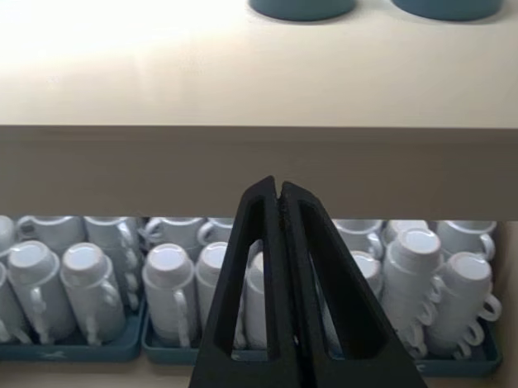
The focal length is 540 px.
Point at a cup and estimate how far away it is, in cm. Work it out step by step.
Position in the image: (30, 258)
Endpoints: (18, 298), (62, 286)
Size in the image = √((62 - 18)² + (298 - 286)²) = 46 px
Physical size ≈ 6.6 cm
Depth = focal length × physical size / size in the image = 540 × 6.6 / 46 = 77.5 cm
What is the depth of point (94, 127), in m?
0.421
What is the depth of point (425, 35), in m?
0.530
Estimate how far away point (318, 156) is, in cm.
43.0
